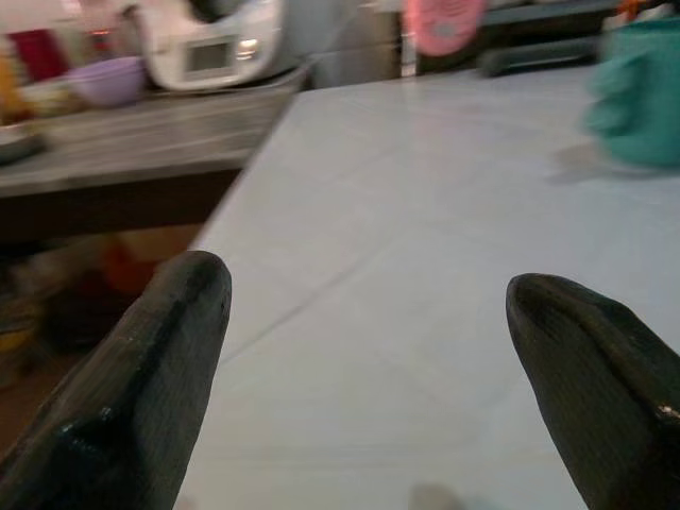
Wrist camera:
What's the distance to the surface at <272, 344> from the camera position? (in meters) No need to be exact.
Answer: 0.20
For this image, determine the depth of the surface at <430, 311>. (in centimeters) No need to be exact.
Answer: 21
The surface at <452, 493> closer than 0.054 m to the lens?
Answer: no
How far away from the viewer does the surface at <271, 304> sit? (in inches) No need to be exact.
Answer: 9
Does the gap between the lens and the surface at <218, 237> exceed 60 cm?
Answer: no
